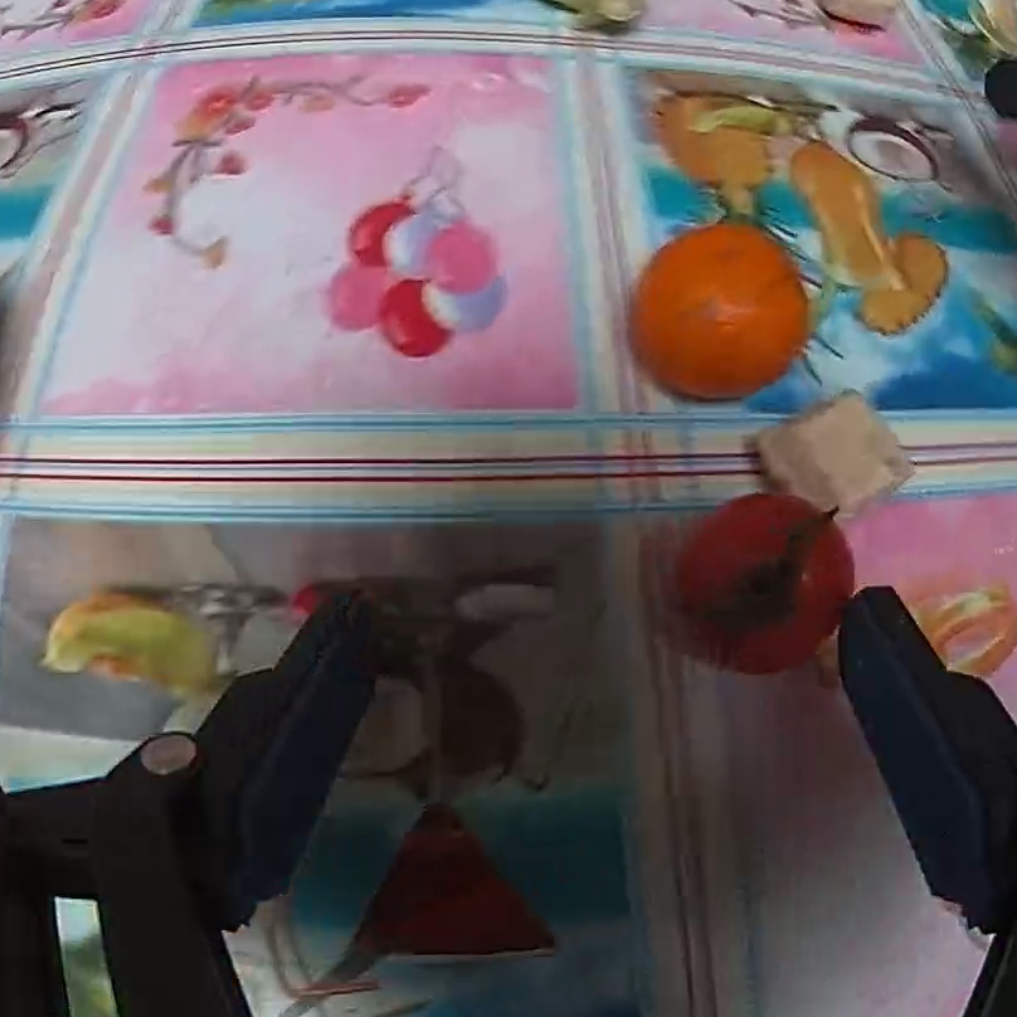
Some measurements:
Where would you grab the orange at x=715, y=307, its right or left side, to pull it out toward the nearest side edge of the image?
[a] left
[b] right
b
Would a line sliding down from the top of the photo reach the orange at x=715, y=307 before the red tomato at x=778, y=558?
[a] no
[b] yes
b
